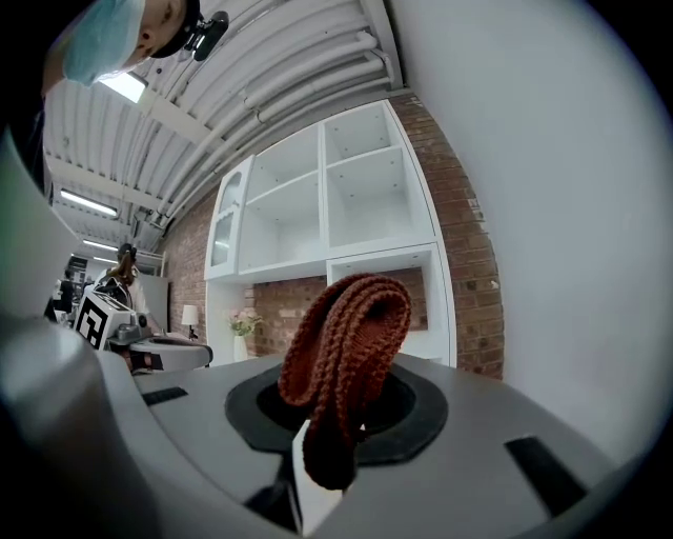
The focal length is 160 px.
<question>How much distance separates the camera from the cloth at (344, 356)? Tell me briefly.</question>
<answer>I'd say 0.061 m.</answer>
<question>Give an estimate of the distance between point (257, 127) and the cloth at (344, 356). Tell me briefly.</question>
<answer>The distance is about 1.723 m.</answer>
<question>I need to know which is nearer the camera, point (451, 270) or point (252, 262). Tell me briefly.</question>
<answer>Point (451, 270).</answer>
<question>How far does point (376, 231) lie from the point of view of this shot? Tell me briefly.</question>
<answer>0.650 m from the camera.</answer>
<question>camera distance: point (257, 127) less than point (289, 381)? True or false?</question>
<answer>false</answer>
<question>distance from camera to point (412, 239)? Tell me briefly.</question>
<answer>It's about 0.366 m away.</answer>
